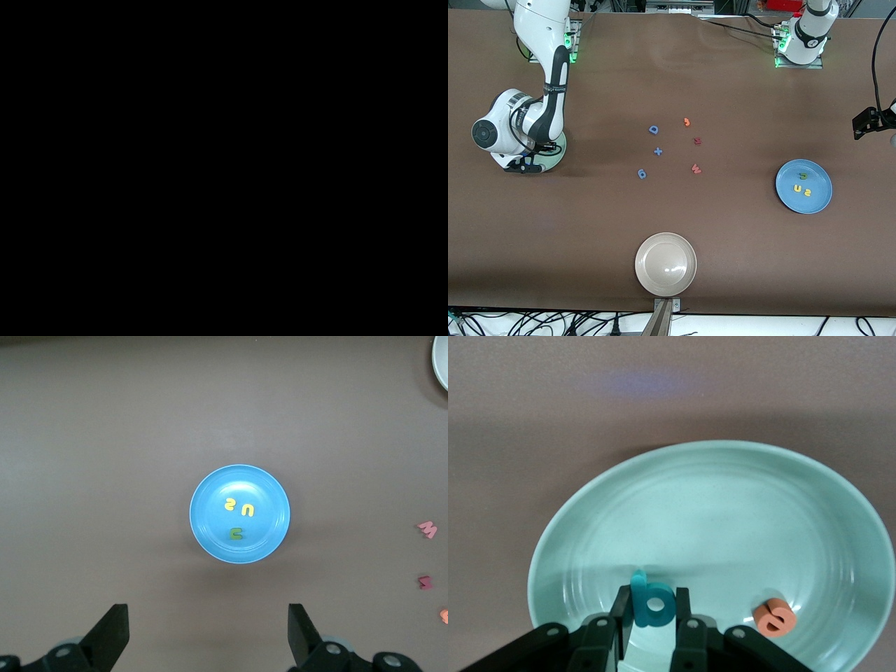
### So how far away from us is the green plate located at 728,518 in this picture? Use millimetres. Use a full sentence.
In this image, the depth of the green plate located at 728,518 is roughly 151 mm.

### Estimate depth: the surface at 805,489. Use millimetres. Use a full sentence.
Looking through the camera, the surface at 805,489 is about 136 mm away.

### Looking at this photo, would you say the surface at 468,602 is nearer to the camera than the surface at 458,507? Answer yes or no.
no

### Estimate the distance from the camera to the surface at 704,407. Use millimetres. Use a full sentence.
The z-distance from the camera to the surface at 704,407 is 131 mm.

### Who's closer to the camera, the surface at 609,599 or the surface at 625,594? Use a full sentence.
Of the surface at 609,599 and the surface at 625,594, the one in front from the camera's view is the surface at 625,594.

### Checking: how far is the green plate located at 728,518 from the surface at 473,476? Use millimetres. Use a full sentence.
The real-world distance between the green plate located at 728,518 and the surface at 473,476 is approximately 142 mm.

